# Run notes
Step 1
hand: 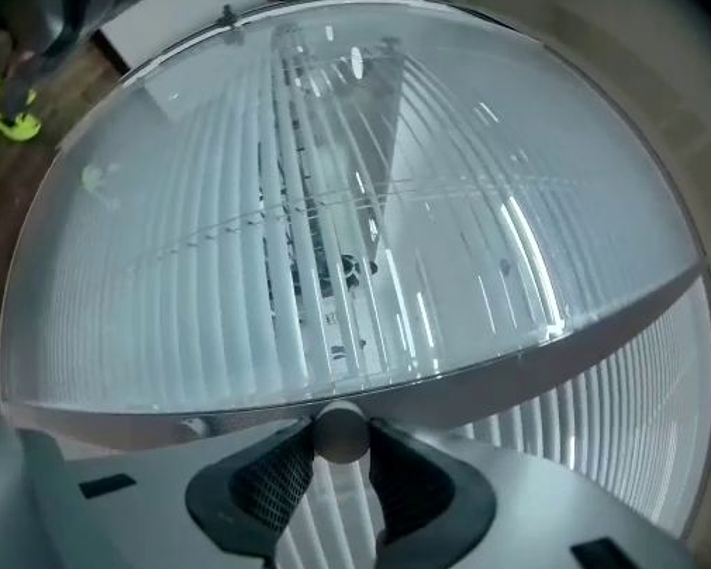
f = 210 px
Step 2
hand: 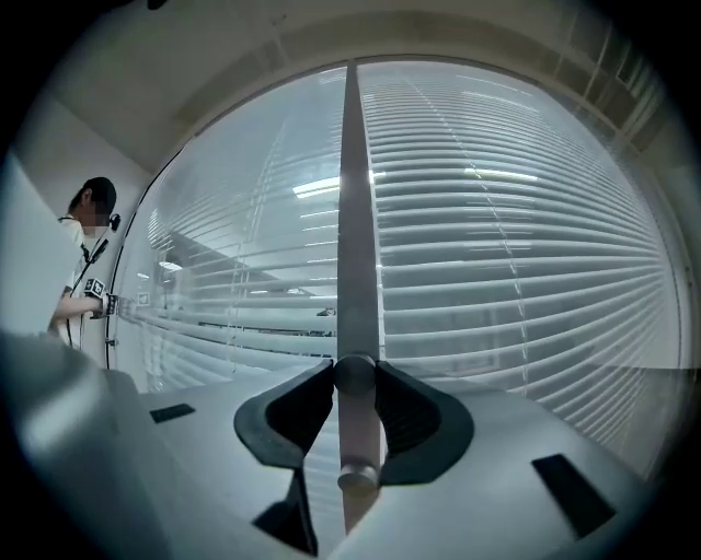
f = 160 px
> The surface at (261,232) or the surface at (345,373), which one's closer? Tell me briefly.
The surface at (345,373) is closer.
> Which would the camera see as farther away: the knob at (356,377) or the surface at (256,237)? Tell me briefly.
Probably the surface at (256,237).
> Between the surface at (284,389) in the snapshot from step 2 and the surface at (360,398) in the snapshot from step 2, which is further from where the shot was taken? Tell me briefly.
The surface at (360,398) in the snapshot from step 2, it's more distant.
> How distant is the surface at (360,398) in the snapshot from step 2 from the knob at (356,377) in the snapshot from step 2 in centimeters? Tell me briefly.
About 1.7 cm, straight-line.
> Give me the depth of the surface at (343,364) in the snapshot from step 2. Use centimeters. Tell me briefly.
Approximately 10.3 cm.
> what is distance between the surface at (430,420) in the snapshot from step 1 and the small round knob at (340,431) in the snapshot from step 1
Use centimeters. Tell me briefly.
Somewhere around 4.8 cm.
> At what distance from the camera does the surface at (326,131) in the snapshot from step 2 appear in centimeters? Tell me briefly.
20.8 cm from the camera.
